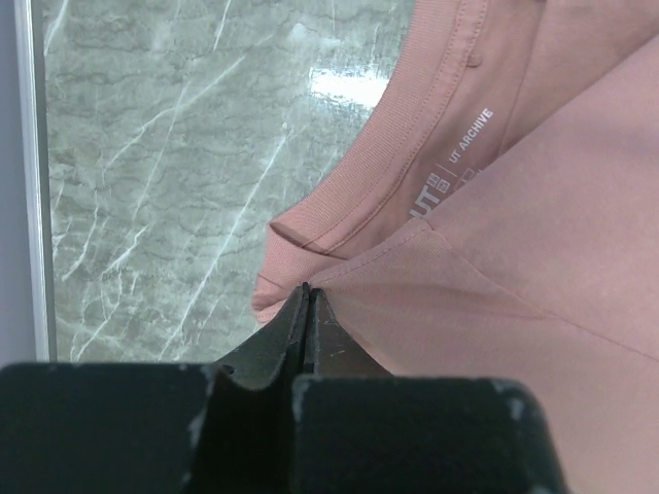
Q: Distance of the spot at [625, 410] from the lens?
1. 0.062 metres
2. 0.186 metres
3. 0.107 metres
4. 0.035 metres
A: 2. 0.186 metres
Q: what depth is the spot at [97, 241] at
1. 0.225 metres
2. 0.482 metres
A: 1. 0.225 metres
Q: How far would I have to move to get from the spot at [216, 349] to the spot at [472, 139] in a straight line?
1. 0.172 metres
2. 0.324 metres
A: 1. 0.172 metres
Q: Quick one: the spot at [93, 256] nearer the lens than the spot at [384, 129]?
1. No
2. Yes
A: 1. No
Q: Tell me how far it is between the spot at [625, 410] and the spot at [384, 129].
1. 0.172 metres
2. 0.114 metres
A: 1. 0.172 metres
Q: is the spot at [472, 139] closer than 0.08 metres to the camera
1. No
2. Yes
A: 1. No
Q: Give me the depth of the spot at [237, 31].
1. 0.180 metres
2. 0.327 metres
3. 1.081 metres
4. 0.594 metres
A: 1. 0.180 metres
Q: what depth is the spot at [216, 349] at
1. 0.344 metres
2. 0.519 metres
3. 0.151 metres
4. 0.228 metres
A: 4. 0.228 metres
